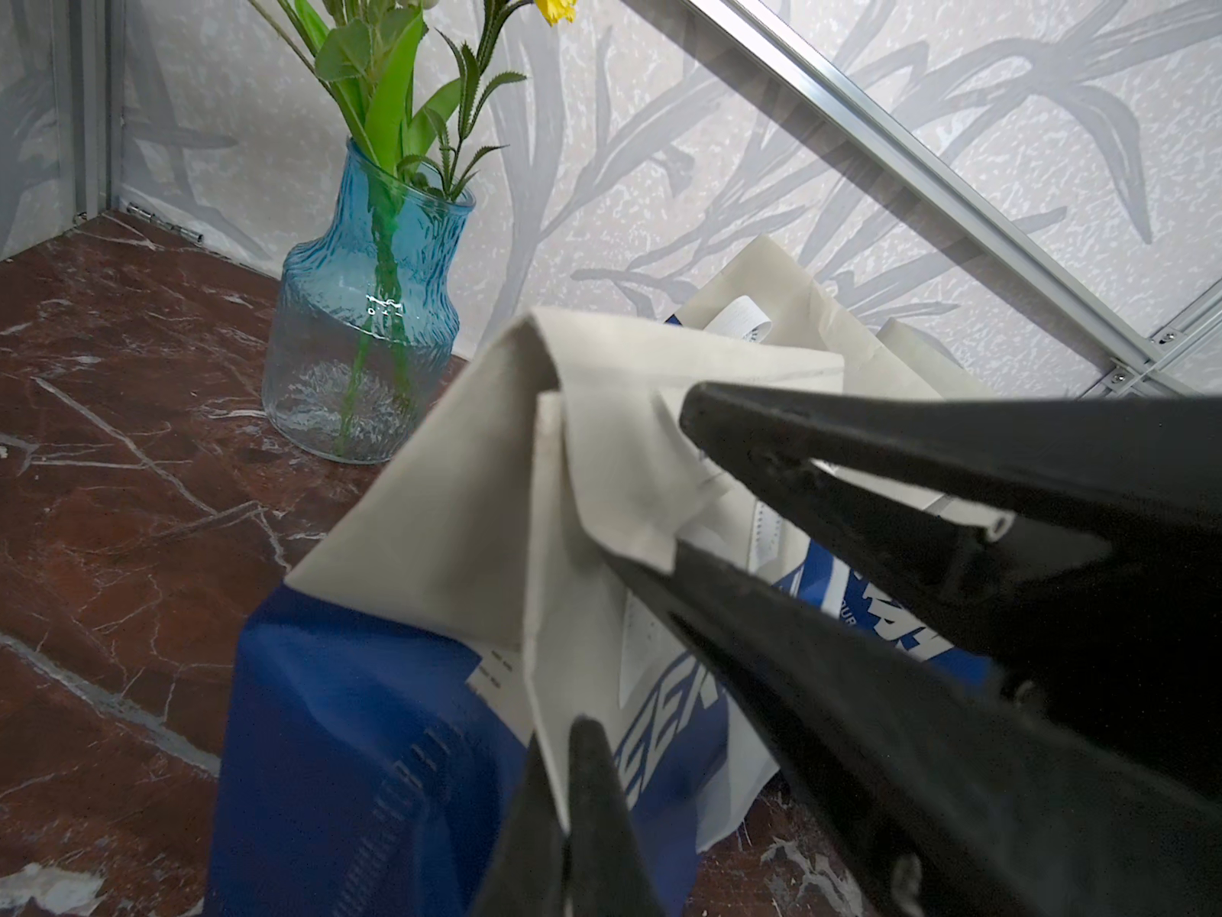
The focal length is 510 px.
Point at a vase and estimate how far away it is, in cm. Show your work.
Position in the image: (366, 322)
Opposite edges: (307, 450), (418, 190)
Apparent size = √((418 − 307)² + (450 − 190)²) = 283 px
True size ≈ 19.0 cm
Depth = focal length × true size ÷ apparent size = 510 × 19.0 ÷ 283 = 34.2 cm
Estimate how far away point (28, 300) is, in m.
0.356
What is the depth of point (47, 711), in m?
0.217
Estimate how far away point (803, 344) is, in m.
0.314
